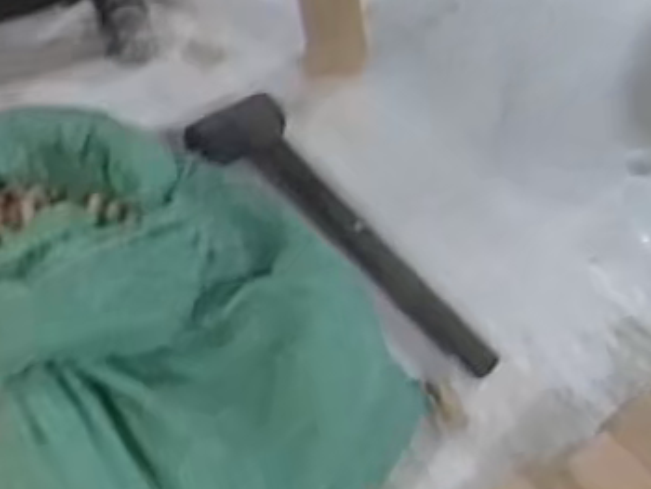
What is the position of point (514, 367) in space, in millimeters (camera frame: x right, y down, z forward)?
(152, 99, 958)

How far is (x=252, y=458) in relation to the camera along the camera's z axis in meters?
0.829

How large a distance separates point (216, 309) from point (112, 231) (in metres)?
0.129

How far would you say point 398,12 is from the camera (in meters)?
1.248

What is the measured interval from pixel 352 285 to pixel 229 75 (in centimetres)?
36.0

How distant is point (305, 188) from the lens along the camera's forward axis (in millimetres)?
1015

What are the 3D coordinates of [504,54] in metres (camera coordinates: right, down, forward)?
(0.179, -0.189, 1.199)

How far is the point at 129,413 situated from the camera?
0.814 metres

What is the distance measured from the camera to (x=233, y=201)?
3.251ft

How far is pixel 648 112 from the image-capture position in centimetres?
113.4

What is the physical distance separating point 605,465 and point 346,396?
0.630ft

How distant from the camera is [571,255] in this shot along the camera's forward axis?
1.057 m

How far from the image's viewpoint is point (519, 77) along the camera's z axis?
1.188 metres

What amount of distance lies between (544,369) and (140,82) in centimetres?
46.2

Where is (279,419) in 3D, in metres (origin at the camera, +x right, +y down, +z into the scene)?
(-0.033, 0.125, 0.843)

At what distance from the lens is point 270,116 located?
3.433 ft

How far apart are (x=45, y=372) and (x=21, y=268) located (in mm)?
77
